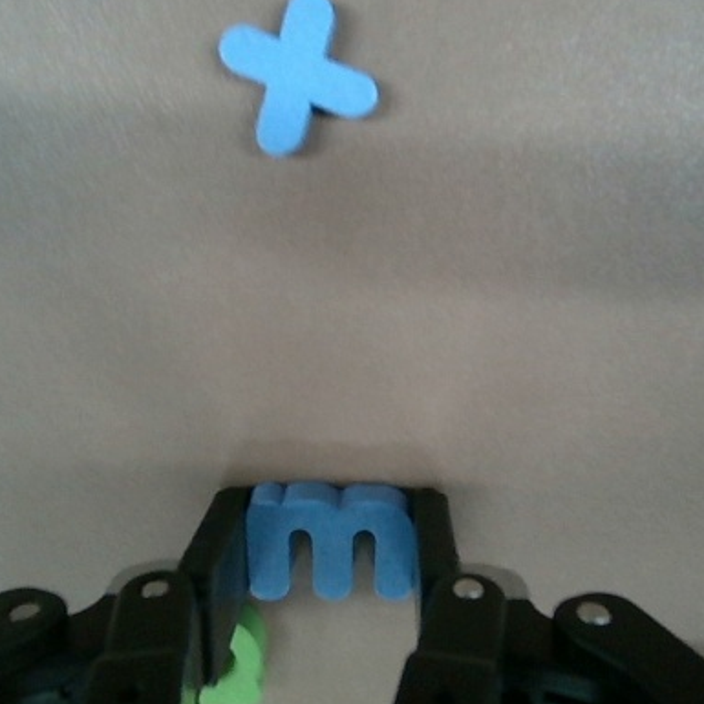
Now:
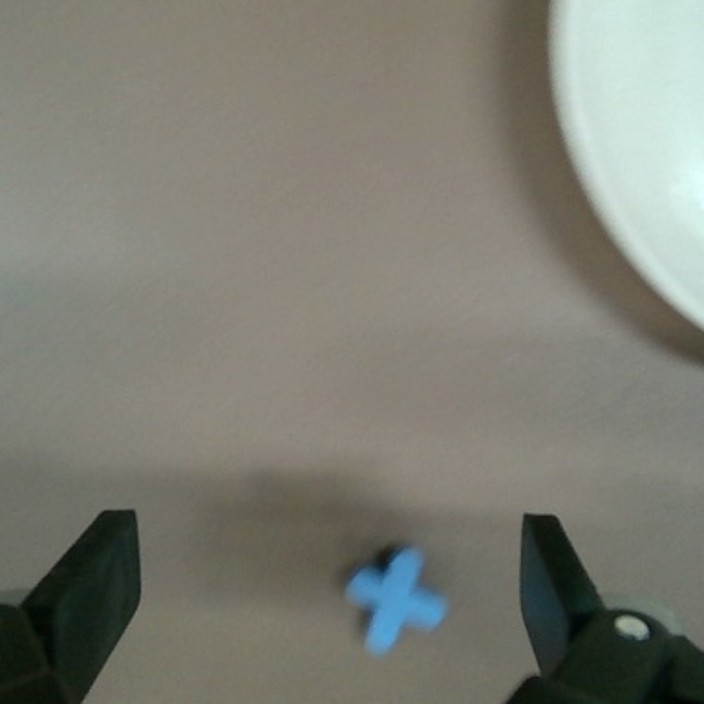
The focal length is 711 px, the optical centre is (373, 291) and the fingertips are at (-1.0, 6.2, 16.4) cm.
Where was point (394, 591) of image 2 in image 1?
[294, 61]
